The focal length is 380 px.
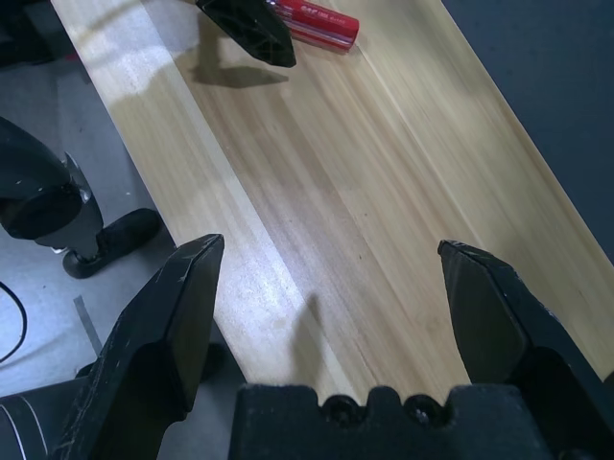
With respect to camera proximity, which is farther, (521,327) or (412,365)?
(412,365)

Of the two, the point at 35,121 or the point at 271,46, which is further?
the point at 35,121

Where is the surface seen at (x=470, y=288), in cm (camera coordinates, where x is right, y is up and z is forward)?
(4.6, -1.7, 10.4)

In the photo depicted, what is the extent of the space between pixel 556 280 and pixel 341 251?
169mm

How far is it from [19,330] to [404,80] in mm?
771

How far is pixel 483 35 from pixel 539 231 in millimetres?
166

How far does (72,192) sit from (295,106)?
0.329m

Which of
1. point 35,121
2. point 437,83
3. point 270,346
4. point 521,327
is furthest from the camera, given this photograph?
point 35,121

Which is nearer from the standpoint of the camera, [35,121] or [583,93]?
[583,93]

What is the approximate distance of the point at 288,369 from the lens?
0.228m

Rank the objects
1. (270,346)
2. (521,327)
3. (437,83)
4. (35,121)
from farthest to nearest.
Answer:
(35,121) > (437,83) > (270,346) > (521,327)

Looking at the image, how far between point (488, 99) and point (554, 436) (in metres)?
0.302

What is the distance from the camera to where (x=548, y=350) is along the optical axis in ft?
0.252

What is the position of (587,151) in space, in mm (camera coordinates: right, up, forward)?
(211, 56, 281)

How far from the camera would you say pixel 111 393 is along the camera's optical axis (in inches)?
2.77

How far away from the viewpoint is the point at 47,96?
81.9cm

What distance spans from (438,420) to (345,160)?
0.227m

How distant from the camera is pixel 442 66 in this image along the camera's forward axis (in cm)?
31.4

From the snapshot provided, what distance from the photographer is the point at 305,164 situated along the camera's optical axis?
265mm

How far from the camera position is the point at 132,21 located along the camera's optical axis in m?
0.266

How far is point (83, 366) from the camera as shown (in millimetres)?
686

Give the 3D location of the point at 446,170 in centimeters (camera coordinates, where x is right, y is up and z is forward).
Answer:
(10.9, 4.4, 28.8)

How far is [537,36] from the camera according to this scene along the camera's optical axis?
0.906ft
